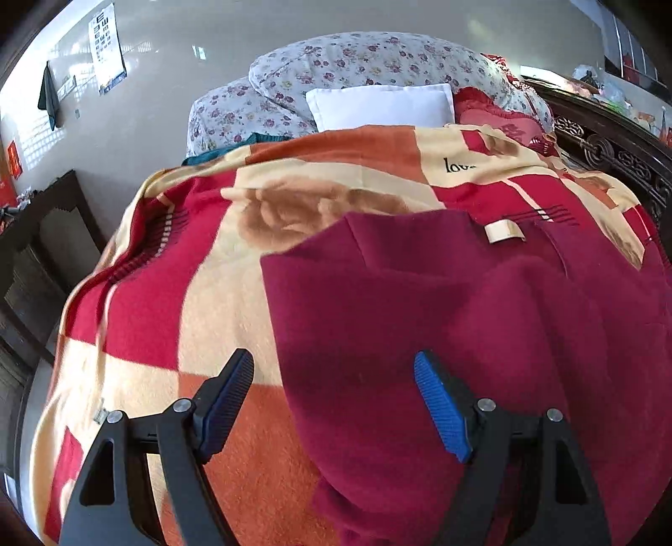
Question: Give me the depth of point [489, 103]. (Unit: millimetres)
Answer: Estimated at 583 millimetres.

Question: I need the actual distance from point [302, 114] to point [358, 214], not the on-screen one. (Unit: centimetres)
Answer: approx 62.5 centimetres

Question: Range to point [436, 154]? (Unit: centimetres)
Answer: 33.3 centimetres from the camera.

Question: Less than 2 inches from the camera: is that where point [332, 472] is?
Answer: No.

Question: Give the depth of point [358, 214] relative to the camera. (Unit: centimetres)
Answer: That's 16.5 centimetres.

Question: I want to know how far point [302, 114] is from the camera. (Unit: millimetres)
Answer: Its depth is about 611 millimetres.

